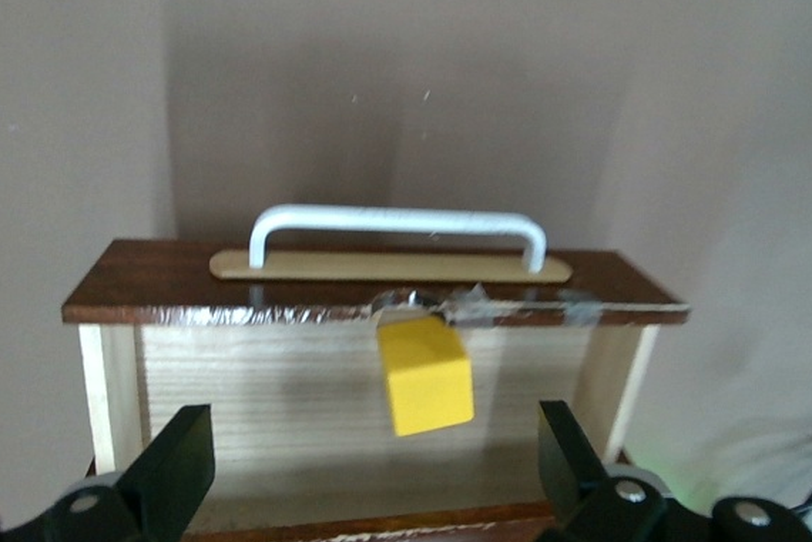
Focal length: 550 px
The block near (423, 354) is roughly 4.9 cm across.
